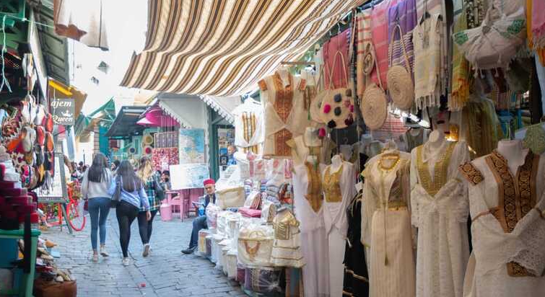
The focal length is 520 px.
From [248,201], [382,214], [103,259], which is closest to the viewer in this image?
[382,214]

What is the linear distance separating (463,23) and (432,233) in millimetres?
1303

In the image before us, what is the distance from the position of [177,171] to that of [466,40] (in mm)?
11889

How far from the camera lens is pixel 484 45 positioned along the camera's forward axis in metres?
2.64

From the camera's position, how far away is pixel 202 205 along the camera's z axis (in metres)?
9.26

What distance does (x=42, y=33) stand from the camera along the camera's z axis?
33.0 feet

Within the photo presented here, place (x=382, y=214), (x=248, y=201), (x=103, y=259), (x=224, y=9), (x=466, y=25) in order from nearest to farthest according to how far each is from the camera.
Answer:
(x=466, y=25), (x=382, y=214), (x=224, y=9), (x=248, y=201), (x=103, y=259)

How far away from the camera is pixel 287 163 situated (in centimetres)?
638

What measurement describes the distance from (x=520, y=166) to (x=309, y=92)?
304 centimetres

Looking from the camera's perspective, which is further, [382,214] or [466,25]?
[382,214]

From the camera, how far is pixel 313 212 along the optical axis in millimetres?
5260

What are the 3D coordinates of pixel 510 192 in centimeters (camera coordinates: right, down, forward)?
(127, 23, 275)

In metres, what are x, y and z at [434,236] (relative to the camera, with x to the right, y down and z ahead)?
(1.02, 0.55, 3.25)

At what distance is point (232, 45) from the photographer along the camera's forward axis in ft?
18.8

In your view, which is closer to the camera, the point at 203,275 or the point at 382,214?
the point at 382,214

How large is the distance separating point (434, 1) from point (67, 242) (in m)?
9.44

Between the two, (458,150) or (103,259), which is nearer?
(458,150)

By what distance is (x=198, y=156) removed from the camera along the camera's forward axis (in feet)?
49.4

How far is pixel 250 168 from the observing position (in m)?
7.55

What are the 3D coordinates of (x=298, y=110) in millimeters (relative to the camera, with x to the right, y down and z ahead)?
(281, -410, 5586)

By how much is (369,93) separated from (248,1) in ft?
4.36

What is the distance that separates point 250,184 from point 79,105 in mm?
10411

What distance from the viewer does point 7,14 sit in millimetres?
5966
